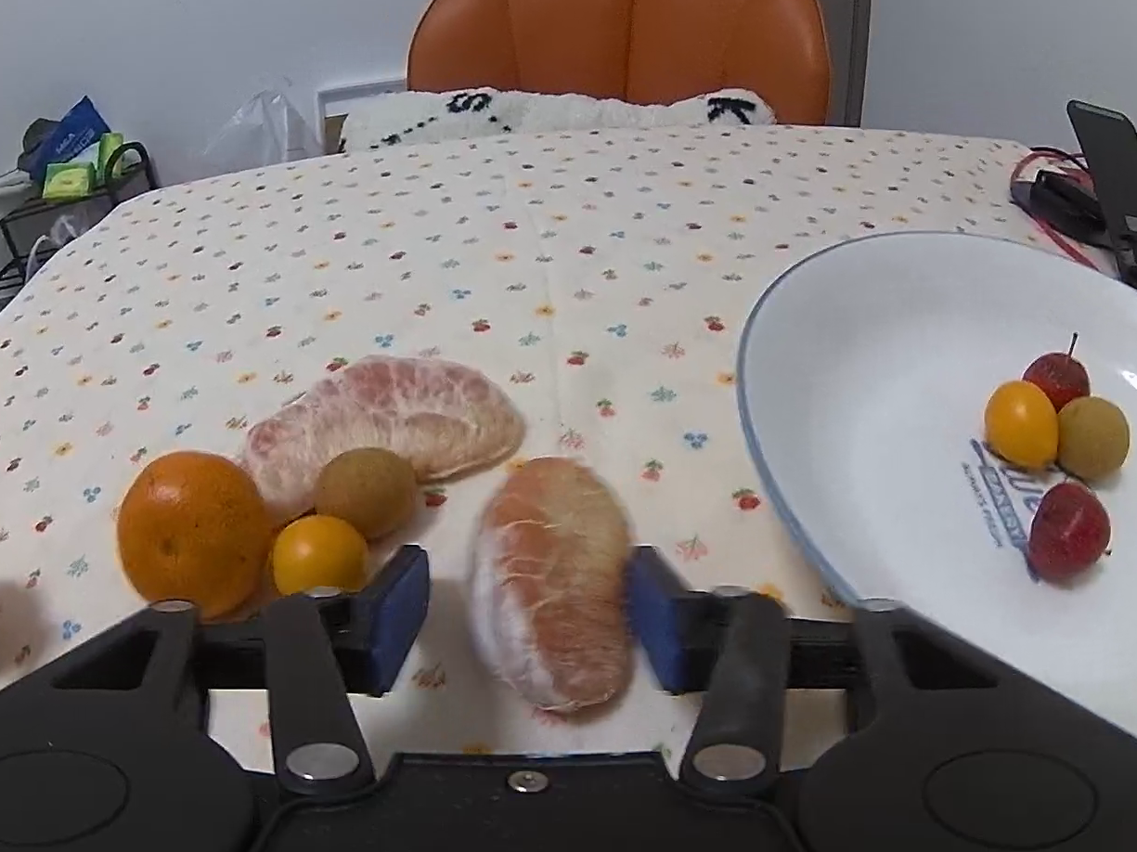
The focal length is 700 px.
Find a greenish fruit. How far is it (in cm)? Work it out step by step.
Position in the image: (366, 485)
Edges: (325, 466), (413, 513)
Apparent size = √((413 - 325)² + (513 - 466)²) = 100 px
Actual size ≈ 2.6 cm
Distance from the camera = focal length × actual size / apparent size = 700 × 2.6 / 100 = 18.2 cm
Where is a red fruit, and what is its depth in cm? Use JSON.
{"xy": [1072, 527], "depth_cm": 13.3}
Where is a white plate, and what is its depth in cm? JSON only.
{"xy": [876, 351], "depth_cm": 20.7}
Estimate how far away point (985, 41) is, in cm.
96.9
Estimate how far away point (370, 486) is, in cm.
17.7
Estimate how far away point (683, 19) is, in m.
0.66
